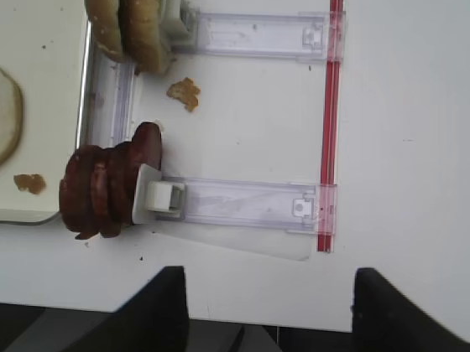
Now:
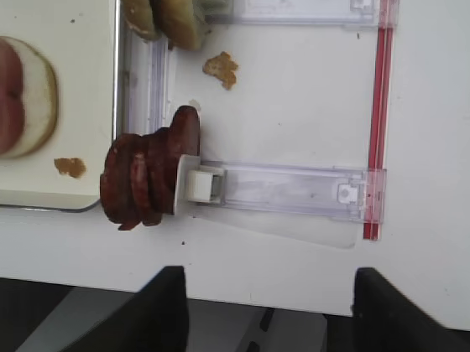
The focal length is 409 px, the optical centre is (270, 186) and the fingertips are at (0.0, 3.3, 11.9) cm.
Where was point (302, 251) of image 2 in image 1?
[259, 264]
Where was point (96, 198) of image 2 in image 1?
[55, 211]
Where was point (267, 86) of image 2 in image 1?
[227, 110]
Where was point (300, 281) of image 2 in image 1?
[257, 294]
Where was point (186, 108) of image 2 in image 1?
[149, 124]
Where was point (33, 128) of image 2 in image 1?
out of view
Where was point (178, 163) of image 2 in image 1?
[138, 172]
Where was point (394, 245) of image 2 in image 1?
[347, 257]
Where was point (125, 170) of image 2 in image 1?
[85, 177]
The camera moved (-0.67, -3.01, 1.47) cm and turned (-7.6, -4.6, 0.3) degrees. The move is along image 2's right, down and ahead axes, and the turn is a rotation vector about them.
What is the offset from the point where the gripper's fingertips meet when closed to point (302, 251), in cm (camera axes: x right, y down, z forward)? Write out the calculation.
Match in image 1: (259, 264)
Lens distortion: small
Corrected for the turn = (259, 264) rotated by (7.6, 4.6, -0.3) degrees = (292, 209)
Disparity in y = 209 - 251 = -42 px
Pixels from centre = 209 - 186 = 23 px
Depth = (focal length * move down - pixels from centre * move ahead) / disparity = (409 * (-3.01) - 23 * 1.47) / (-42) = (-1231.09 - 33.81) / (-42) = -1264.9 / (-42) = 30.1 cm
Right of the camera = (x - centre x) * depth / focal length = (302 - 270) * 30.1 / 409 = 2.4 cm
Down from the camera = (y - centre y) * depth / focal length = (251 - 186) * 30.1 / 409 = 4.8 cm
From the fingertips = (right, down, depth) - fingertips = (2.4, 4.8, 30.1) - (0.0, 3.3, 11.9) = (2.4, 1.5, 18.2) cm
Between the fingers? no
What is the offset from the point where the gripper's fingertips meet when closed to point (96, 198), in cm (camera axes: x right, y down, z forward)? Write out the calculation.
Match in image 1: (55, 211)
Lens distortion: small
Corrected for the turn = (55, 211) rotated by (7.6, 4.6, -0.3) degrees = (95, 158)
Disparity in y = 158 - 198 = -40 px
Pixels from centre = 158 - 186 = -28 px
Depth = (focal length * move down - pixels from centre * move ahead) / disparity = (409 * (-3.01) - (-28) * 1.47) / (-40) = (-1231.09 - (-41.16)) / (-40) = -1189.93 / (-40) = 29.7 cm
Right of the camera = (x - centre x) * depth / focal length = (96 - 270) * 29.7 / 409 = -12.6 cm
Down from the camera = (y - centre y) * depth / focal length = (198 - 186) * 29.7 / 409 = 0.9 cm
From the fingertips = (right, down, depth) - fingertips = (-12.6, 0.9, 29.7) - (0.0, 3.3, 11.9) = (-12.6, -2.4, 17.8) cm
Between the fingers? no
